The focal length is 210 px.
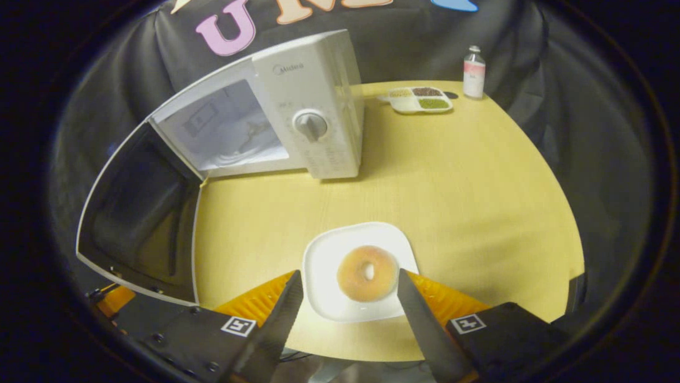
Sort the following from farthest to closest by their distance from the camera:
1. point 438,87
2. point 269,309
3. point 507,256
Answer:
point 438,87 → point 507,256 → point 269,309

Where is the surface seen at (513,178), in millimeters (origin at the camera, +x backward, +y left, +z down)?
(-236, -284, -25)

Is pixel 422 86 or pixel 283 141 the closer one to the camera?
pixel 283 141

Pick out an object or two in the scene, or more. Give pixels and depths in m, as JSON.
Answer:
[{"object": "bagel", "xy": [367, 273], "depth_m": 0.211}]

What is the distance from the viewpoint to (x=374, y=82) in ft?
1.888

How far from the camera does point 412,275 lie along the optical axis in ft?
0.416

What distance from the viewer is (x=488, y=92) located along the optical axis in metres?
0.471

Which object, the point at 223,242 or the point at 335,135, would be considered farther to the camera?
the point at 223,242

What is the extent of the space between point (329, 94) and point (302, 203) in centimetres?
20.1

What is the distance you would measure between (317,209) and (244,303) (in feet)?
0.749

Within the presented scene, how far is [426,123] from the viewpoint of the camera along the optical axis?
37.5 cm

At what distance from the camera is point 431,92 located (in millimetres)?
435

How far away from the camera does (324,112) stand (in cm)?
21.8

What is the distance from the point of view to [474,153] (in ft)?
0.958

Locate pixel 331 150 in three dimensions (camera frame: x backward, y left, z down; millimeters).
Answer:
(-276, 12, -65)

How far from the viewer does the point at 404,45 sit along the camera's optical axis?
17.02 inches

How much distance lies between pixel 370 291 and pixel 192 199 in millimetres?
474
